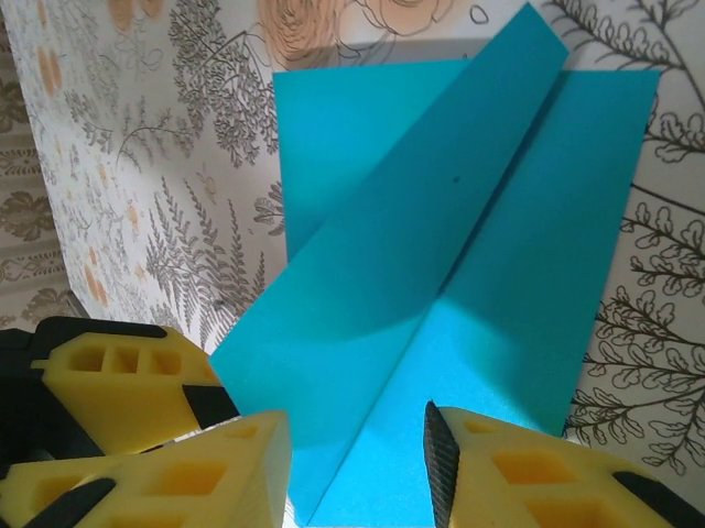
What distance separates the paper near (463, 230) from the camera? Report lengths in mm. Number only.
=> 96
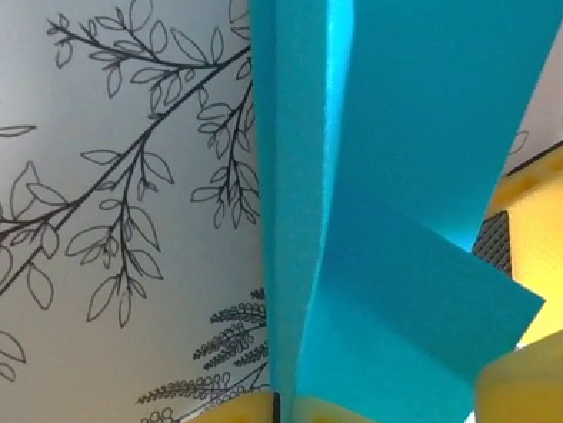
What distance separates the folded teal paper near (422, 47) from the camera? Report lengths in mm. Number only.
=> 99
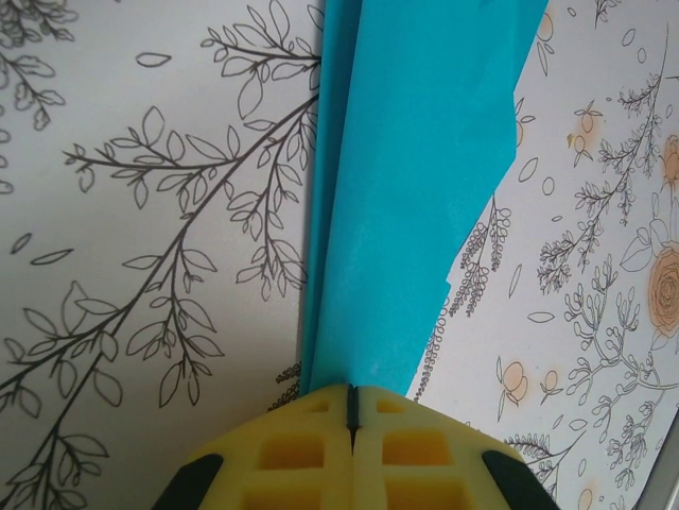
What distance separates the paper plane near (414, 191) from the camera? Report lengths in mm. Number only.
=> 101
